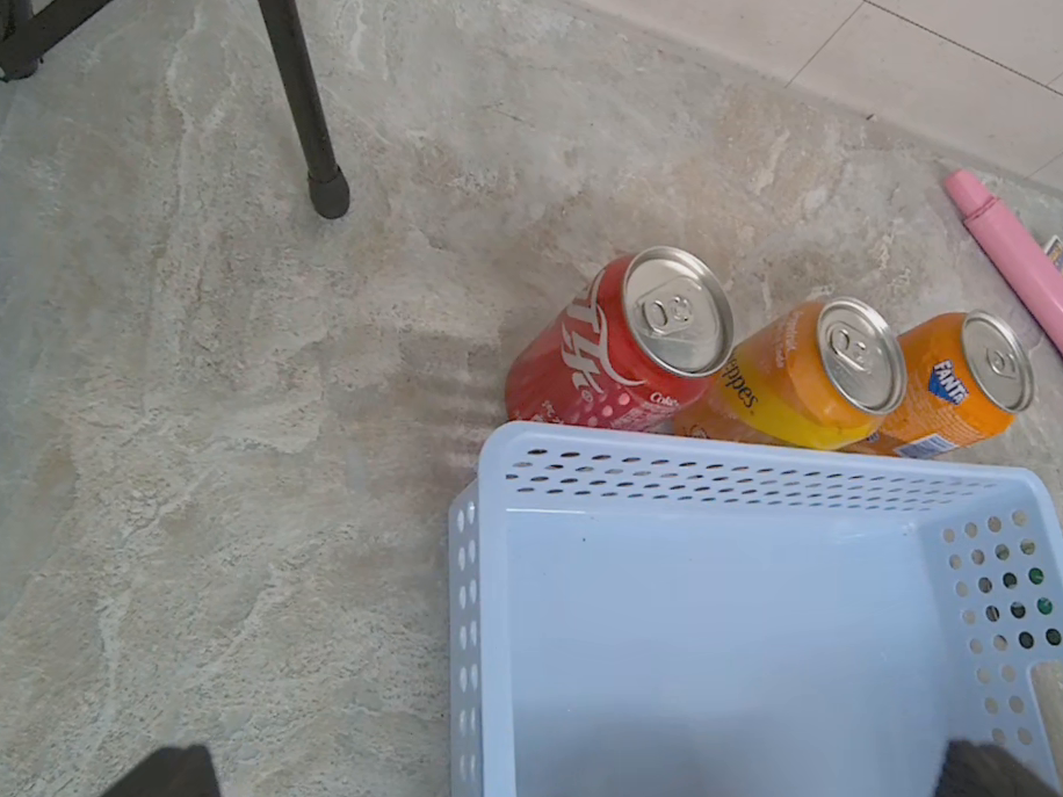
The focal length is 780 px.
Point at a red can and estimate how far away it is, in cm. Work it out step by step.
Location: (633, 349)
Edges: (569, 304), (678, 408)
Span in the image = √((678 − 569)² + (408 − 304)²) = 151 px
True span ≈ 5.9 cm
Depth = focal length × true span / span in the image = 780 × 5.9 / 151 = 30.5 cm
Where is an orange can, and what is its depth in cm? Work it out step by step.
Location: (811, 384)
Edges: (784, 443), (797, 306)
Span in the image = √((797 − 784)² + (443 − 306)²) = 138 px
True span ≈ 5.9 cm
Depth = focal length × true span / span in the image = 780 × 5.9 / 138 = 33.3 cm
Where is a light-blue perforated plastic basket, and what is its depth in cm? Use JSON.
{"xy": [742, 625], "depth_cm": 39.6}
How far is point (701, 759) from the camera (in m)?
0.358
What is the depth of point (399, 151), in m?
0.410
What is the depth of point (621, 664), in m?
0.357
